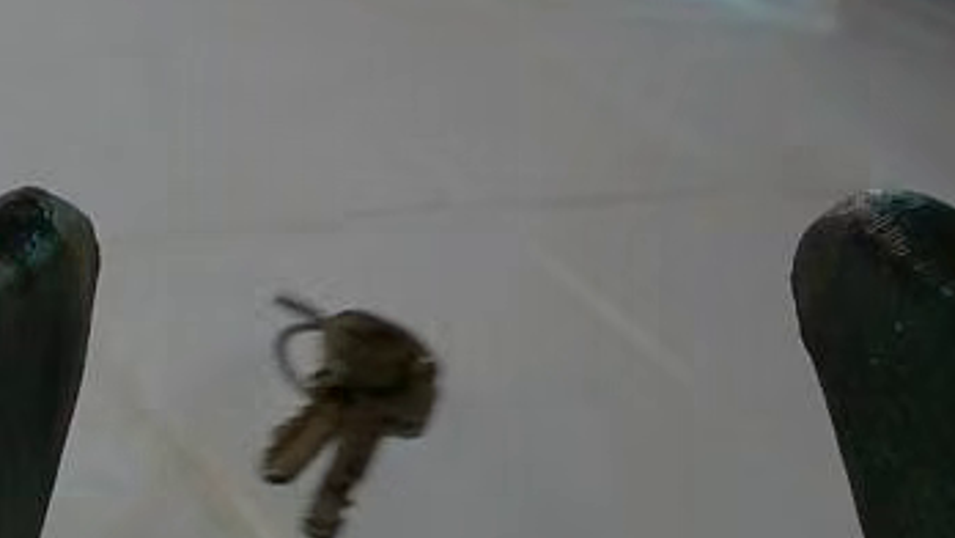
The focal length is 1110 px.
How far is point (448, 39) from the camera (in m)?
0.366
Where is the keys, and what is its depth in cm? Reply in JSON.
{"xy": [347, 393], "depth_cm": 19.5}
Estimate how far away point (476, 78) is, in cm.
34.5
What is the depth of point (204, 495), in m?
0.167
